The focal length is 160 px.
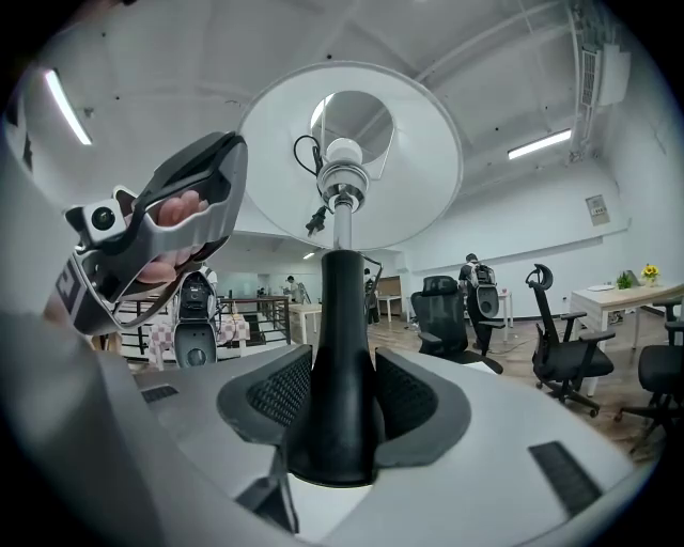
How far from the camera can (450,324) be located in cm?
121.7

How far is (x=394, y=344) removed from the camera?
2.833 m

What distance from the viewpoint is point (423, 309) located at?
4.266 feet

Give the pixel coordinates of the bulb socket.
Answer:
[342,177]

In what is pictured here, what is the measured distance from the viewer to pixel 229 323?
4.999 feet

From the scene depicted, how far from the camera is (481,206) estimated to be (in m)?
3.016

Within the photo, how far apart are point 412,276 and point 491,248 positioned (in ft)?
7.644

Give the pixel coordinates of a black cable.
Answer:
(313,219)

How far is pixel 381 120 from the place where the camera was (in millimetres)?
1919

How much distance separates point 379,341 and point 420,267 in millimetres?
2604

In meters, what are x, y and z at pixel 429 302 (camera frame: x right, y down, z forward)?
(0.754, 0.297, 1.310)

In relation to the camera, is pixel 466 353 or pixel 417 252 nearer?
pixel 466 353

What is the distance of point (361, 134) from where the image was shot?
2157 mm

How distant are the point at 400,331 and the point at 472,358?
275.8 cm

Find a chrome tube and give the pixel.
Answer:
(343,224)

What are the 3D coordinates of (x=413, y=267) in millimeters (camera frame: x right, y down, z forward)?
(2152, -43, 4756)

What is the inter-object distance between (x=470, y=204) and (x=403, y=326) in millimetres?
3565

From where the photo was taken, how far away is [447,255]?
385.5 cm
